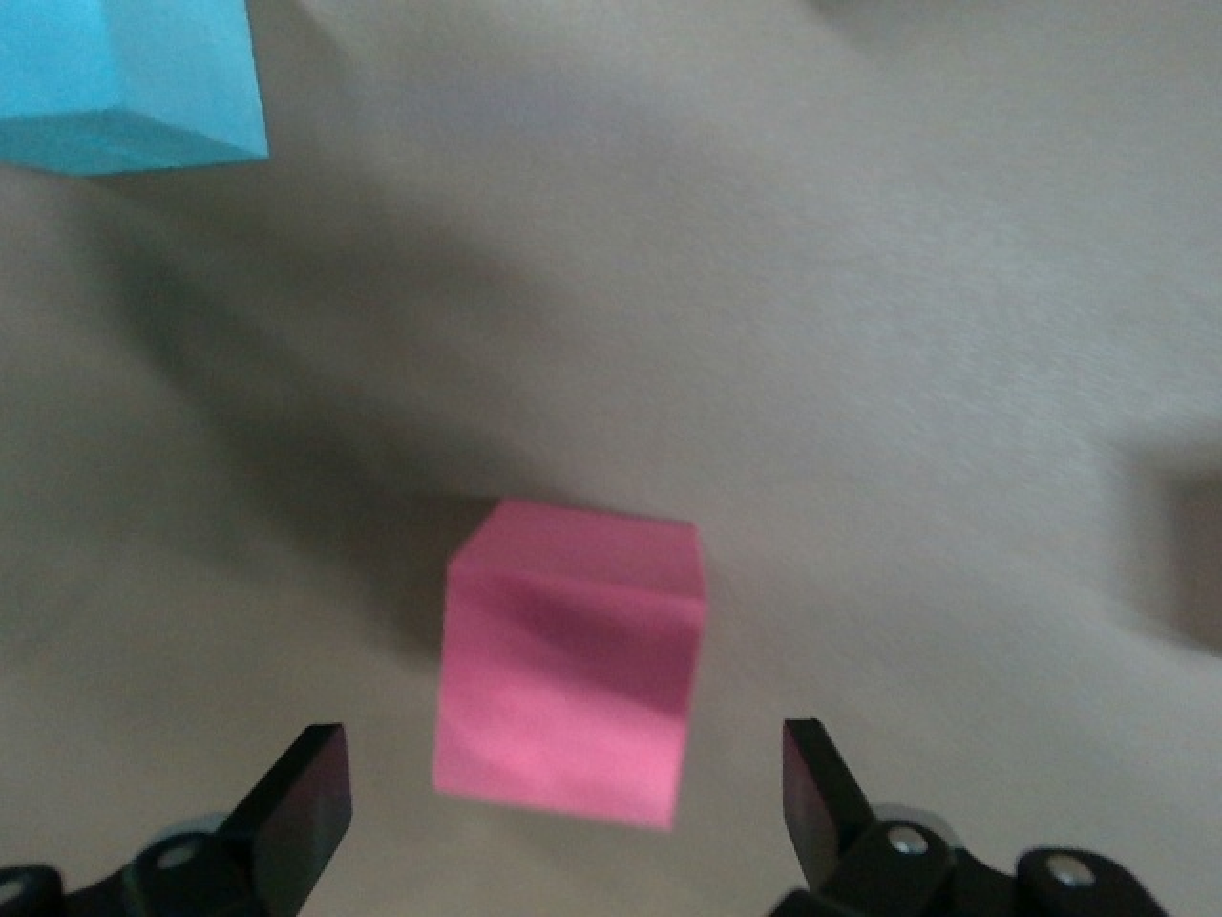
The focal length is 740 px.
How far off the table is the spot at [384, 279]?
Approximately 0 mm
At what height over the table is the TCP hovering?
Approximately 66 mm
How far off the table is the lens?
Approximately 214 mm
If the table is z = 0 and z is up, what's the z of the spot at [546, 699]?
Approximately 62 mm
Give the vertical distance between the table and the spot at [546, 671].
Approximately 62 mm
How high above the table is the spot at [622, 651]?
Approximately 61 mm
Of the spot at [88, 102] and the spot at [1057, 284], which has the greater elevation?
The spot at [88, 102]
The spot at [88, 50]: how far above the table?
Approximately 60 mm
